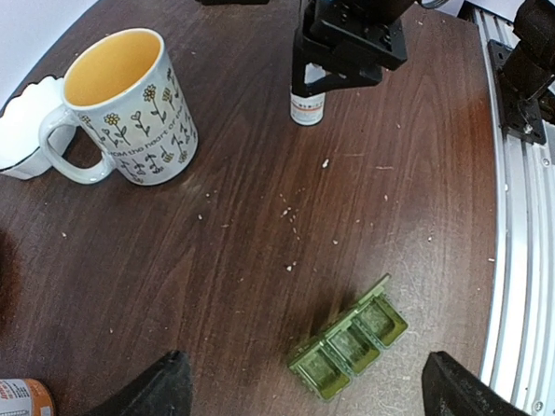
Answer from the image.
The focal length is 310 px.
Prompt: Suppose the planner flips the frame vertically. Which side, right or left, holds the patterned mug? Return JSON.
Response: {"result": "left"}

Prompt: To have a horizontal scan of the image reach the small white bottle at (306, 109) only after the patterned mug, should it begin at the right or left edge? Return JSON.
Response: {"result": "left"}

